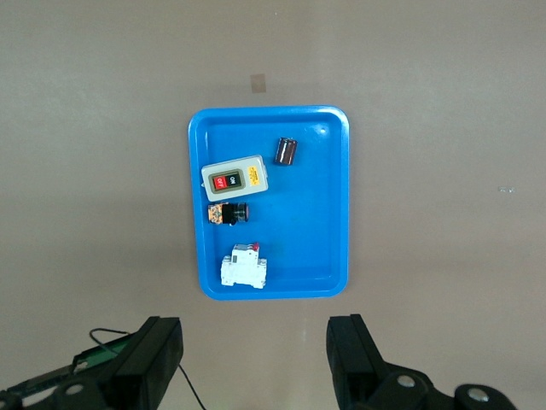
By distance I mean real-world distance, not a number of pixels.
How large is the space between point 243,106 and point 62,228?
394 millimetres

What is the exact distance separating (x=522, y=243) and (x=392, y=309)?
26.8 centimetres

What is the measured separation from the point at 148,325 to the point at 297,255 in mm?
469

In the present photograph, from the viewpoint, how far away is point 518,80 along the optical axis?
0.549 m

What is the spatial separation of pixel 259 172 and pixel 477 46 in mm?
414

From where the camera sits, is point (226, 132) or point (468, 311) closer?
point (226, 132)

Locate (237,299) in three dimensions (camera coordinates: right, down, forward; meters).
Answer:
(-0.068, 0.162, 0.591)

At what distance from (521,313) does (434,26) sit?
0.551 metres

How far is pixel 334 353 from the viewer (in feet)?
0.421

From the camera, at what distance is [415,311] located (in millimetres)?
629

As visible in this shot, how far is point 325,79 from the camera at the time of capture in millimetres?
548

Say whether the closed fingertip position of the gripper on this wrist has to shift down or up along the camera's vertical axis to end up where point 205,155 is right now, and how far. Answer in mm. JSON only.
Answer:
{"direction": "up", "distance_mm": 152}

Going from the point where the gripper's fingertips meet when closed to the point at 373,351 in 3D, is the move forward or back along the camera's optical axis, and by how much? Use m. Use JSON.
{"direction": "back", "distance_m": 0.041}

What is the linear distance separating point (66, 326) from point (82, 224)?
210 millimetres

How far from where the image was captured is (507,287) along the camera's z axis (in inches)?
24.43

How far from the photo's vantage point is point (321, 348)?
64.3 cm

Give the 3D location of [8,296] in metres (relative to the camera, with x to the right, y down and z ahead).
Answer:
(-0.504, 0.166, 0.619)

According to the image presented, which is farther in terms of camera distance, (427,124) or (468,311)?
(468,311)

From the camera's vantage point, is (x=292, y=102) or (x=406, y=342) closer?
(x=292, y=102)

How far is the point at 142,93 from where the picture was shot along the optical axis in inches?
21.71

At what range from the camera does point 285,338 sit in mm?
639

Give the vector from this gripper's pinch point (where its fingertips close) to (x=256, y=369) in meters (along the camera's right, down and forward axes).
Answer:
(-0.028, 0.255, 0.487)

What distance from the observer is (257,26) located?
532 millimetres

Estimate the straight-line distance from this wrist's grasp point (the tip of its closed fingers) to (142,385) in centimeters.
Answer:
5.9

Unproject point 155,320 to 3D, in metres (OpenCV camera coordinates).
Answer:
(-0.055, 0.052, 0.152)
